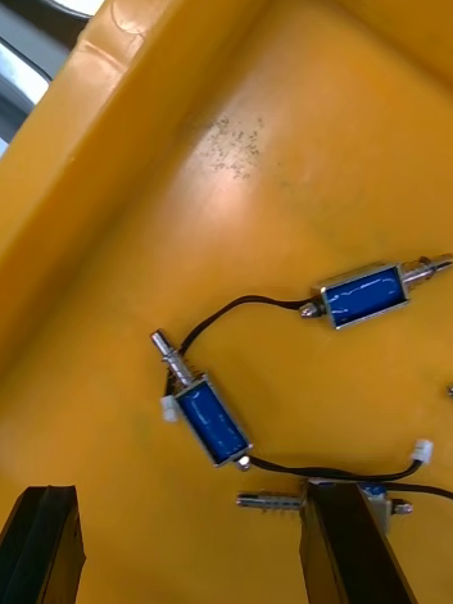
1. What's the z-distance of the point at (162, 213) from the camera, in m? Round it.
Measured from the camera, the point at (162, 213) is 0.19m away.
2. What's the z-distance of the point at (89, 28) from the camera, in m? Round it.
Measured from the camera, the point at (89, 28) is 0.12m away.
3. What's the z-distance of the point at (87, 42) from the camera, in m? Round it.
Measured from the camera, the point at (87, 42) is 0.12m away.
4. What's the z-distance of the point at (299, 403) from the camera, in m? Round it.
Measured from the camera, the point at (299, 403) is 0.19m away.
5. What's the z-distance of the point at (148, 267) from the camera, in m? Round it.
Measured from the camera, the point at (148, 267) is 0.19m away.
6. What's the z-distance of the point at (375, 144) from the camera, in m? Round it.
Measured from the camera, the point at (375, 144) is 0.18m away.
